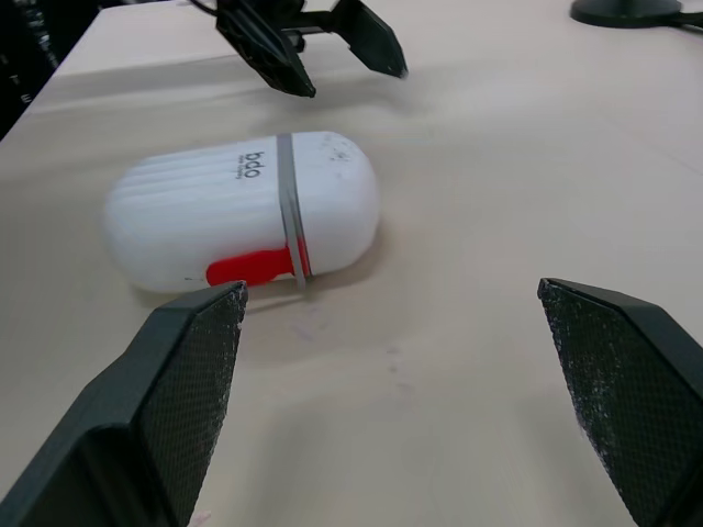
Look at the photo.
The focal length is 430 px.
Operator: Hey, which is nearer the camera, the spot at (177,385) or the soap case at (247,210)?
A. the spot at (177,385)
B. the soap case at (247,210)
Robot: A
